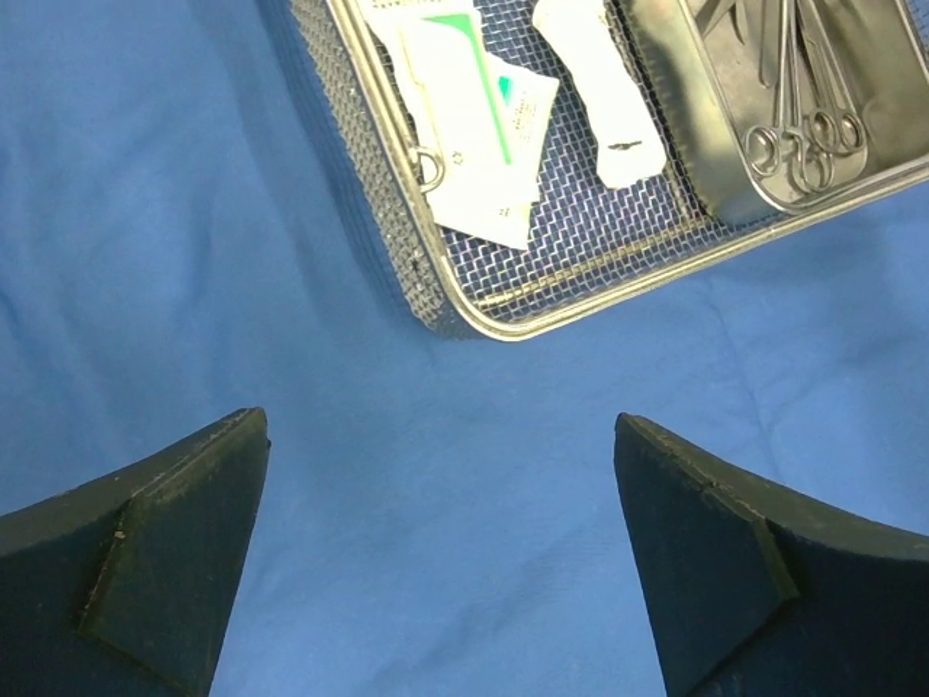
<question>Along the approach direction, how far is the blue cloth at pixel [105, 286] past the fingertips? Use a full sentence.</question>
<answer>The along-axis distance from the fingertips to the blue cloth works out to 9.6 cm.</answer>
<question>In order to align with the blue cloth, should the arm translate left or right? Tell me briefly.</question>
<answer>The blue cloth lies to the gripper's left.</answer>
